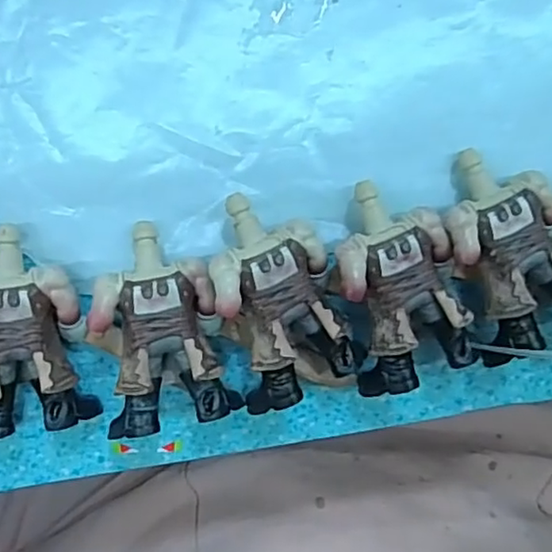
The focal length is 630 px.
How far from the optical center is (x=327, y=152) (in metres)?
0.187

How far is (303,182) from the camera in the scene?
0.619 ft

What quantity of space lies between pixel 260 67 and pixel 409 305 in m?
0.082

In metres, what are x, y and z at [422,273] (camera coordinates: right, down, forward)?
(0.041, -0.001, 0.178)

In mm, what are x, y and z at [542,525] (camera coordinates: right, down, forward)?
(134, 125, 318)

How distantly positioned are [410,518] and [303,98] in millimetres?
203

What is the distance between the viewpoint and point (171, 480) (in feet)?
1.066

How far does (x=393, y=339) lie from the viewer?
0.584 feet

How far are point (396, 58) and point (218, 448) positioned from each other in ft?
0.435

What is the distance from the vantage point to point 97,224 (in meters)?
0.186

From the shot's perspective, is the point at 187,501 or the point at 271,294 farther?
the point at 187,501

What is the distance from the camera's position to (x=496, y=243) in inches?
7.05

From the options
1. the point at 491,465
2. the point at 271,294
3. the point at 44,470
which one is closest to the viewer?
the point at 271,294

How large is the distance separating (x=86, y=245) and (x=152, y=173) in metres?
0.030

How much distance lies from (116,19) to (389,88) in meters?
0.081

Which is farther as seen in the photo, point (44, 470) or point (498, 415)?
point (498, 415)

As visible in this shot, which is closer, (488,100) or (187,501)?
(488,100)

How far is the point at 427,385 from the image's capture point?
0.205 m

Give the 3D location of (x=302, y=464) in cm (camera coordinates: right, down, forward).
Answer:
(1.3, 9.4, 31.4)

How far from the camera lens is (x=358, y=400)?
205 mm

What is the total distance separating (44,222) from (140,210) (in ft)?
0.095

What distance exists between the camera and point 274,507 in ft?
0.992

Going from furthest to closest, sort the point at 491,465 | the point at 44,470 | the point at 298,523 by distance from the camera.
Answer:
the point at 491,465
the point at 298,523
the point at 44,470
